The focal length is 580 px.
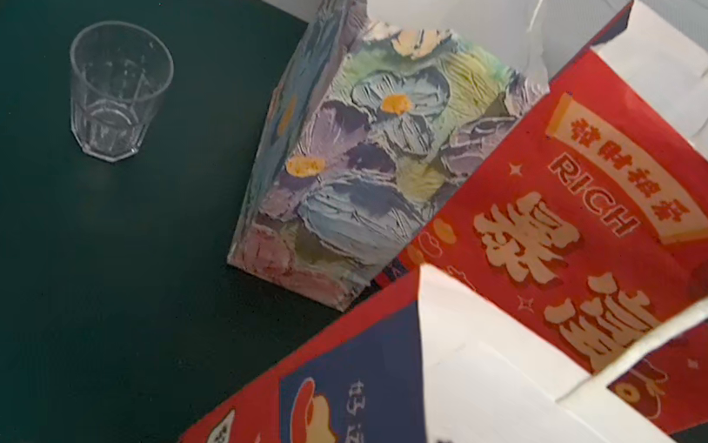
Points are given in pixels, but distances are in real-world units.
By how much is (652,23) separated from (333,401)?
1.245 ft

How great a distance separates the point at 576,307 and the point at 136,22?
0.47m

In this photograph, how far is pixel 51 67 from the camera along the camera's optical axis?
1.654 ft

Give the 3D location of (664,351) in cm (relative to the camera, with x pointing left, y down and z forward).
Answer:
(-19.0, 7.3, 43.5)

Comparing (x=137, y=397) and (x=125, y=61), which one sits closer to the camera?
(x=137, y=397)

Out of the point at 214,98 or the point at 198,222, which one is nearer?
the point at 198,222

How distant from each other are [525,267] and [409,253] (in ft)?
0.30

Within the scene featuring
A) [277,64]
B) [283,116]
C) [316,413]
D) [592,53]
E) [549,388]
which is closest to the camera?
[316,413]

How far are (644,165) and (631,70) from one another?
9.6 centimetres

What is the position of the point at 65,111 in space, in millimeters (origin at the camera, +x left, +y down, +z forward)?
(264, -93, 487)

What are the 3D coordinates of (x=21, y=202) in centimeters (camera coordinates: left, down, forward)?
(26.8, -1.3, 42.9)

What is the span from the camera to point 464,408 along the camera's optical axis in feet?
0.72

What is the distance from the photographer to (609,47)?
393 millimetres

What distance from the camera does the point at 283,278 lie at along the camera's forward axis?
48.5 centimetres

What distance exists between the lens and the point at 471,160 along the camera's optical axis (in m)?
0.36

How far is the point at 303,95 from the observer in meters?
0.41

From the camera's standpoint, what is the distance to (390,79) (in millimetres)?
328

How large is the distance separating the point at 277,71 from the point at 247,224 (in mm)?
235

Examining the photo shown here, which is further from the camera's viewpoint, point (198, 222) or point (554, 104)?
point (198, 222)

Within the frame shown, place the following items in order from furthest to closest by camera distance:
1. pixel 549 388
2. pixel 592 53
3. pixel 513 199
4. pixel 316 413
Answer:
pixel 513 199 > pixel 592 53 > pixel 549 388 > pixel 316 413

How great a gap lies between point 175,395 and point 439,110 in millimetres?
261

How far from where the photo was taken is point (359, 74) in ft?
1.07

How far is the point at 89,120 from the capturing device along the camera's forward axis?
0.44 m
